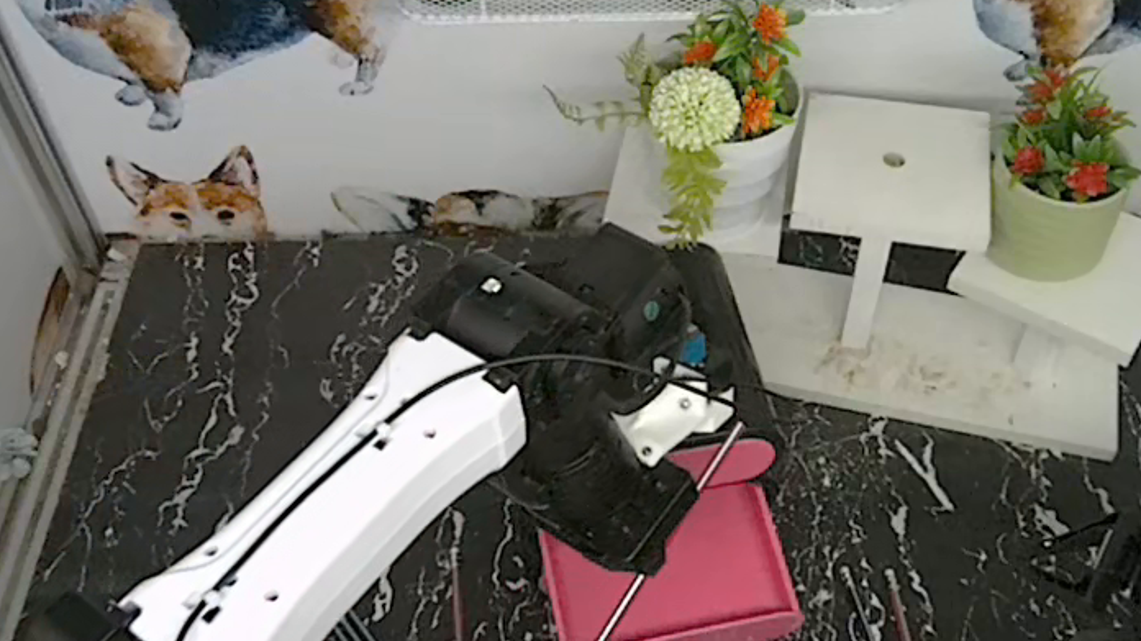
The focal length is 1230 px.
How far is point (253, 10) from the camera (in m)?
1.079
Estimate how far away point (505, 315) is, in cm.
56.0
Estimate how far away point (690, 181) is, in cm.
89.2
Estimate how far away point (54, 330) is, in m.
1.228
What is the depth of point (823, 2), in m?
0.925
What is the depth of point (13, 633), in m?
0.971
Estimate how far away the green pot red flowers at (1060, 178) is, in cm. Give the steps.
Physical span ≈ 9.6 cm
Edge pixels: (996, 159), (1123, 197)
Span in pixels = sqrt((1123 - 996)^2 + (197 - 159)^2) = 133 px
Distance from the camera = focal length * physical span / span in pixels = 1230 * 9.6 / 133 = 88.8 cm
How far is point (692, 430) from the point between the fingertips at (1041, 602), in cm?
25.2
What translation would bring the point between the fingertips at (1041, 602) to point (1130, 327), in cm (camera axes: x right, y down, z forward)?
13.3, -17.5, 18.5
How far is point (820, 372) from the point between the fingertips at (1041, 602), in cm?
37.5
